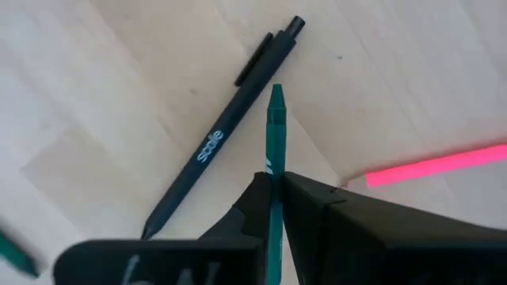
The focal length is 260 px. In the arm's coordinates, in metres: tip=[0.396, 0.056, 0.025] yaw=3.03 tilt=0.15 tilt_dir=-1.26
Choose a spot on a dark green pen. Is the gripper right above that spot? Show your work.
Dark green pen: pixel (277, 110)
Spot straight below the gripper: (275, 163)
Gap right in the picture ≈ -0.001 m
Gap up in the picture ≈ 0.033 m
Picture right, in the arm's axes = (cos(yaw), sin(yaw)) = (cos(3.03), sin(3.03)) = (-0.994, 0.111)
Picture up, in the arm's axes = (-sin(yaw), cos(yaw)) = (-0.111, -0.994)
Move = gap right * picture right + gap up * picture up = -0.001 * (-0.994, 0.111) + 0.033 * (-0.111, -0.994) = (-0.003, -0.033) m
Target = tip + move = (0.396, 0.056) + (-0.003, -0.033) = (0.393, 0.023) m
Distance to move = sqrt((-0.003)^2 + (-0.033)^2) = 0.033 m
Lined up (within 0.02 m)? 0.033 >= 0.02, so no
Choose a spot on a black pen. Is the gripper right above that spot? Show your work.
Black pen: pixel (275, 47)
Spot straight below the gripper: (275, 163)
Gap right in the picture ≈ -0.002 m
Gap up in the picture ≈ 0.060 m
Picture right, in the arm's axes = (cos(yaw), sin(yaw)) = (cos(3.03), sin(3.03)) = (-0.994, 0.111)
Picture up, in the arm's axes = (-sin(yaw), cos(yaw)) = (-0.111, -0.994)
Move = gap right * picture right + gap up * picture up = -0.002 * (-0.994, 0.111) + 0.060 * (-0.111, -0.994) = (-0.005, -0.060) m
Target = tip + move = (0.396, 0.056) + (-0.005, -0.060) = (0.391, -0.004) m
Distance to move = sqrt((-0.005)^2 + (-0.060)^2) = 0.060 m
Lined up (within 0.02 m)? 0.060 >= 0.02, so no
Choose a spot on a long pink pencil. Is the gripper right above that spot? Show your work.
Long pink pencil: pixel (492, 154)
Spot straight below the gripper: (275, 163)
Gap right in the picture ≈ 0.117 m
Gap up in the picture ≈ 0.007 m
Picture right, in the arm's axes = (cos(yaw), sin(yaw)) = (cos(3.03), sin(3.03)) = (-0.994, 0.111)
Picture up, in the arm's axes = (-sin(yaw), cos(yaw)) = (-0.111, -0.994)
Move = gap right * picture right + gap up * picture up = 0.117 * (-0.994, 0.111) + 0.007 * (-0.111, -0.994) = (-0.117, 0.006) m
Target = tip + move = (0.396, 0.056) + (-0.117, 0.006) = (0.279, 0.062) m
Distance to move = sqrt((-0.117)^2 + 0.006^2) = 0.117 m
Lined up (within 0.02 m)? 0.117 >= 0.02, so no
